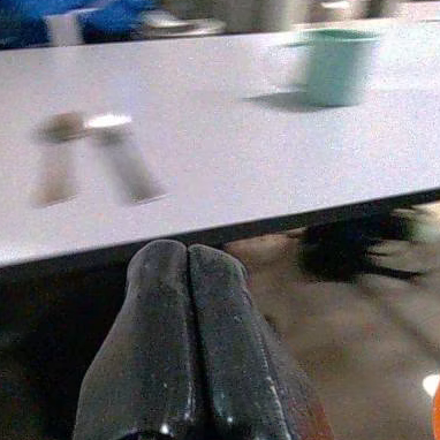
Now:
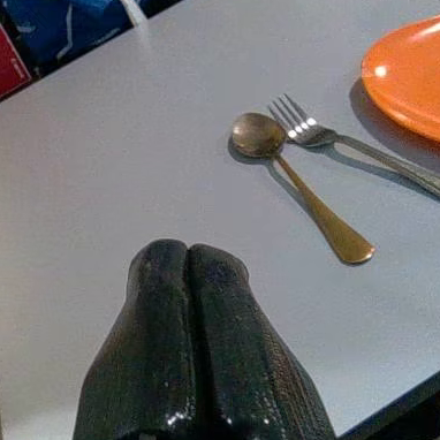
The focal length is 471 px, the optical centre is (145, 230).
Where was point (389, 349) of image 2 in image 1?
[24, 244]
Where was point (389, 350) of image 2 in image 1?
[23, 245]
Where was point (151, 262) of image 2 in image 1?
on the gripper
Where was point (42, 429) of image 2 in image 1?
out of view
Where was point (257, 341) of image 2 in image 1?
on the gripper
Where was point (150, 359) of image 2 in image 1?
on the gripper
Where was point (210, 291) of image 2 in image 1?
on the gripper
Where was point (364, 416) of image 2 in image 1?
out of view
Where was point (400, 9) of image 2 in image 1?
[227, 92]
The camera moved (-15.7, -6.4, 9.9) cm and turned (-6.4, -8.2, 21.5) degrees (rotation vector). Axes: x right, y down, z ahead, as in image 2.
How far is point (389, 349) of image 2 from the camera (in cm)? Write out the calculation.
Match in image 1: (24, 244)
Lens distortion: small
Corrected for the turn = (24, 244) rotated by (6.4, 8.2, -21.5) degrees = (96, 223)
Shift in x = 96 - 389 = -293 px
Pixels from centre = 96 - 145 = -49 px
Depth = (focal length * move right - pixels from centre * move ahead) / shift = (471 * (-15.7) - (-49) * 9.9) / (-293) = (-7394.7 - (-485.1)) / (-293) = -6909.6 / (-293) = 23.6 cm
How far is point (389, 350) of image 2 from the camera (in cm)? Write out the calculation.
Match in image 1: (23, 245)
Lens distortion: small
Corrected for the turn = (23, 245) rotated by (6.4, 8.2, -21.5) degrees = (95, 224)
Shift in x = 95 - 389 = -294 px
Pixels from centre = 95 - 145 = -50 px
Depth = (focal length * move right - pixels from centre * move ahead) / shift = (471 * (-15.7) - (-50) * 9.9) / (-294) = (-7394.7 - (-495)) / (-294) = -6899.7 / (-294) = 23.5 cm
